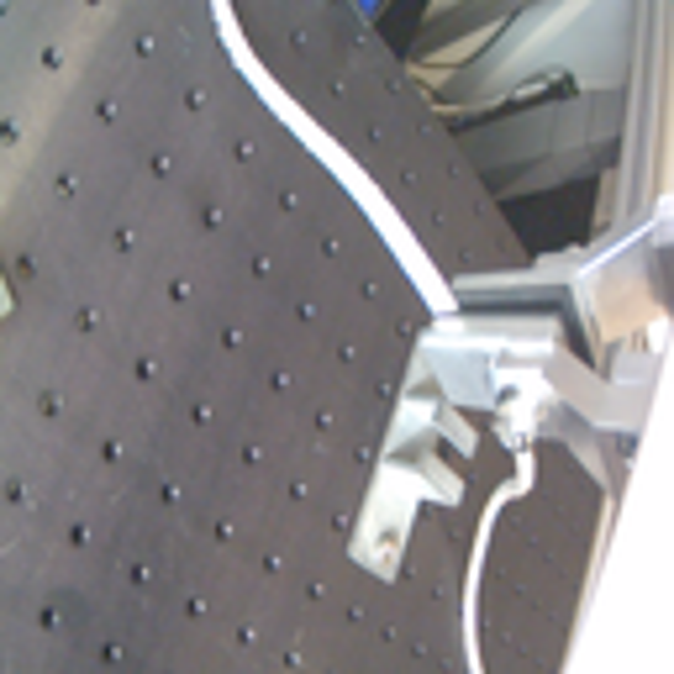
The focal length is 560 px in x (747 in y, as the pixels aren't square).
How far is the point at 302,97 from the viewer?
0.234m

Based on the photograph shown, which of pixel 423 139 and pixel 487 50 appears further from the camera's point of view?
pixel 487 50

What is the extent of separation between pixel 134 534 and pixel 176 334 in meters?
0.057

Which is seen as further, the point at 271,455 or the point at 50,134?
the point at 271,455

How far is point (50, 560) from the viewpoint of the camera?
171mm

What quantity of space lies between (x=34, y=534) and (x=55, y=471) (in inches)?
0.71

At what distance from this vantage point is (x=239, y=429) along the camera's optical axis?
0.215 metres

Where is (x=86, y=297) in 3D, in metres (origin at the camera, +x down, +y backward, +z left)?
(-0.011, -0.181, 0.085)

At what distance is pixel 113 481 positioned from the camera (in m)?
0.185

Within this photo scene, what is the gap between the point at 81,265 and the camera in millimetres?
180

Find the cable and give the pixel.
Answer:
[334,165]

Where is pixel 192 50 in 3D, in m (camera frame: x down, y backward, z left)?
(-0.086, -0.204, 0.055)

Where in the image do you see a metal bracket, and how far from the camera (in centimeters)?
[418,492], 25.9 centimeters

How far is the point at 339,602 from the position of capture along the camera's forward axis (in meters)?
0.243

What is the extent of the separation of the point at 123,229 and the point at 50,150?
0.034 m

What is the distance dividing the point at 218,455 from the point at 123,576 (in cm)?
5.0

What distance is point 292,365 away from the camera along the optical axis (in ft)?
0.755

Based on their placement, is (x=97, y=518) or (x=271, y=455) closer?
(x=97, y=518)

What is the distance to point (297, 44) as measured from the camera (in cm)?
23.3
